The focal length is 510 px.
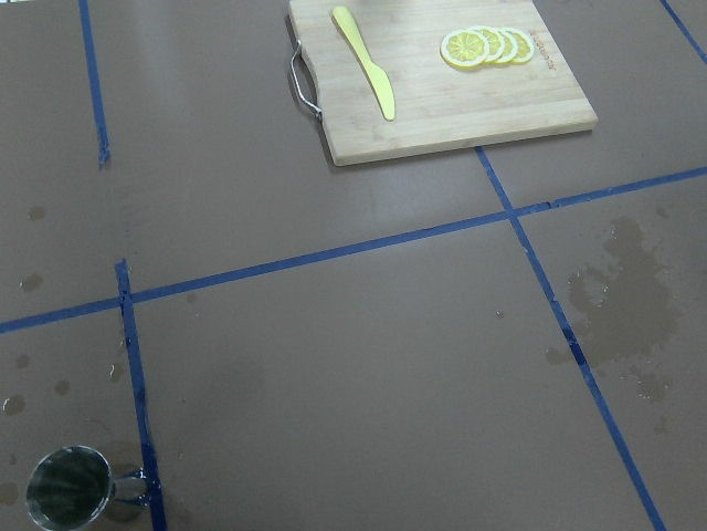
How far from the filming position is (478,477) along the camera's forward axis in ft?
1.45

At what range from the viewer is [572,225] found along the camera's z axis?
56.7cm

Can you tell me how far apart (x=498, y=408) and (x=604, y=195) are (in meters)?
0.29

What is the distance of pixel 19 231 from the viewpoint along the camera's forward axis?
1.576ft

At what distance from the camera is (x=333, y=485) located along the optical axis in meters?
0.42

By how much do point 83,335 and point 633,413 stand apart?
0.51m

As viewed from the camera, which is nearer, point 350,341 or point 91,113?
point 350,341

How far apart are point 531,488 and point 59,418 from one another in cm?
40.2

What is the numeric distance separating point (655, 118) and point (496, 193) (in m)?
0.26

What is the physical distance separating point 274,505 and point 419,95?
45.1 cm

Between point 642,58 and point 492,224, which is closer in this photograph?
point 492,224

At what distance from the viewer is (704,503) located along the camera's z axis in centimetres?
45.8

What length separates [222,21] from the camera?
62.3 centimetres

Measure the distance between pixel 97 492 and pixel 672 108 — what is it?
2.485 feet

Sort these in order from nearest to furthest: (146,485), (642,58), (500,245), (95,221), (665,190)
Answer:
(146,485), (95,221), (500,245), (665,190), (642,58)

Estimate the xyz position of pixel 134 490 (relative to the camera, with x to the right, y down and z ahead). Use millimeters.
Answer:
(-168, 170, 393)

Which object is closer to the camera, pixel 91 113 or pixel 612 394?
pixel 612 394

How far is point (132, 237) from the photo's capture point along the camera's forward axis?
19.40 inches

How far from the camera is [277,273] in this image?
1.630 feet

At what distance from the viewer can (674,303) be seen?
54.2 centimetres

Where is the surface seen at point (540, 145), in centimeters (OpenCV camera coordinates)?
(22.1, -14.6, 60.9)

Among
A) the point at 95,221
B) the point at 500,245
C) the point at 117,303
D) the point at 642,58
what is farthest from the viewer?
the point at 642,58

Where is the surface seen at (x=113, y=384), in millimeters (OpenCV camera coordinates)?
(-204, 98, 435)
